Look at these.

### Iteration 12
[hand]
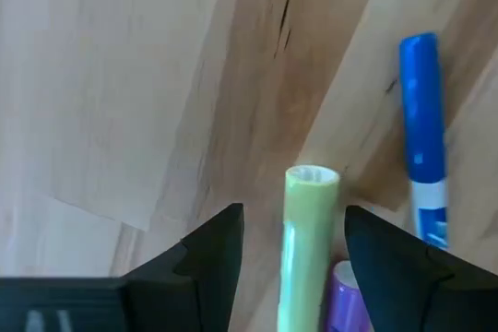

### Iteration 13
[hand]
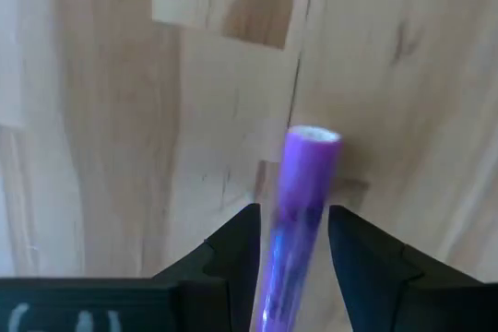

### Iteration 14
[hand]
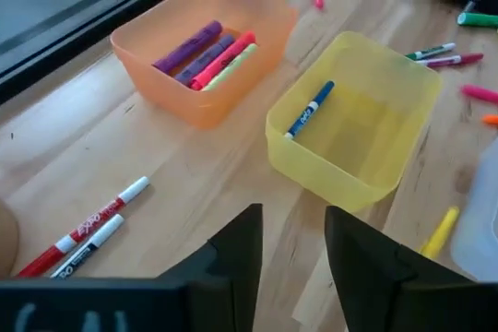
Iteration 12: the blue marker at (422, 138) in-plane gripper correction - right by 1.5 inches / up by 1.3 inches
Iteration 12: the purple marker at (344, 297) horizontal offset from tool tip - right by 0.7 inches
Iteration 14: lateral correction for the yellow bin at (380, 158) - right by 4.4 inches
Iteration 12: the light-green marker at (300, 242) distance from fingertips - 0.3 inches
